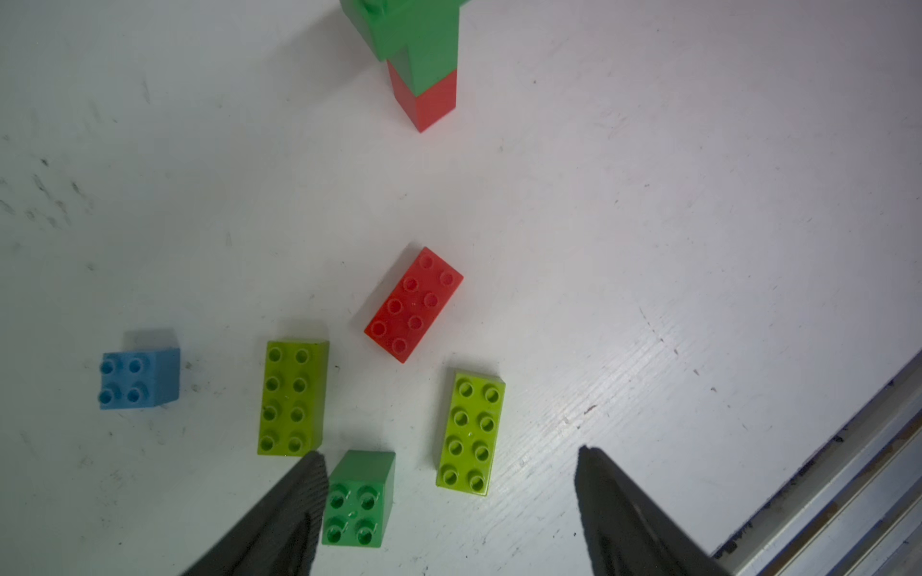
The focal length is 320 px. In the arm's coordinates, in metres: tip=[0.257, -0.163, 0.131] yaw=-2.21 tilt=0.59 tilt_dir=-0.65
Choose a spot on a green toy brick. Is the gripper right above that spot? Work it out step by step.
Green toy brick: at (360, 498)
Where the gripper would land: (455, 394)
Gap right in the image ≈ -0.050 m
Gap up in the image ≈ -0.045 m
Image right, in the arm's axes = (cos(yaw), sin(yaw)) = (cos(-2.21), sin(-2.21)) = (-0.597, -0.803)
Image up, in the arm's axes = (-sin(yaw), cos(yaw)) = (0.803, -0.597)
Move = gap right × image right + gap up × image up = -0.050 × (-0.597, -0.803) + (-0.045) × (0.803, -0.597) = (-0.006, 0.067) m
Goal = tip + move = (0.257, -0.163) + (-0.006, 0.067) = (0.251, -0.096) m
Distance to move = √((-0.006)² + 0.067²) = 0.067 m
Lined up (within 0.02 m)? 0.067 ≥ 0.02, so no
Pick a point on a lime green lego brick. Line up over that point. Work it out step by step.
Lime green lego brick: at (296, 361)
Where the gripper would land: (455, 394)
Gap right in the image ≈ -0.094 m
Gap up in the image ≈ 0.020 m
Image right, in the arm's axes = (cos(yaw), sin(yaw)) = (cos(-2.21), sin(-2.21)) = (-0.597, -0.803)
Image up, in the arm's axes = (-sin(yaw), cos(yaw)) = (0.803, -0.597)
Move = gap right × image right + gap up × image up = -0.094 × (-0.597, -0.803) + 0.020 × (0.803, -0.597) = (0.072, 0.064) m
Goal = tip + move = (0.257, -0.163) + (0.072, 0.064) = (0.329, -0.099) m
Distance to move = √(0.072² + 0.064²) = 0.096 m
Lined up to begin with (within 0.02 m)? 0.096 ≥ 0.02, so no
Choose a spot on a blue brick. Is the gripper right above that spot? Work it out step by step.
Blue brick: at (139, 375)
Where the gripper would land: (455, 394)
Gap right in the image ≈ -0.188 m
Gap up in the image ≈ 0.012 m
Image right, in the arm's axes = (cos(yaw), sin(yaw)) = (cos(-2.21), sin(-2.21)) = (-0.597, -0.803)
Image up, in the arm's axes = (-sin(yaw), cos(yaw)) = (0.803, -0.597)
Move = gap right × image right + gap up × image up = -0.188 × (-0.597, -0.803) + 0.012 × (0.803, -0.597) = (0.122, 0.144) m
Goal = tip + move = (0.257, -0.163) + (0.122, 0.144) = (0.379, -0.019) m
Distance to move = √(0.122² + 0.144²) = 0.189 m
Lined up (within 0.02 m)? 0.189 ≥ 0.02, so no
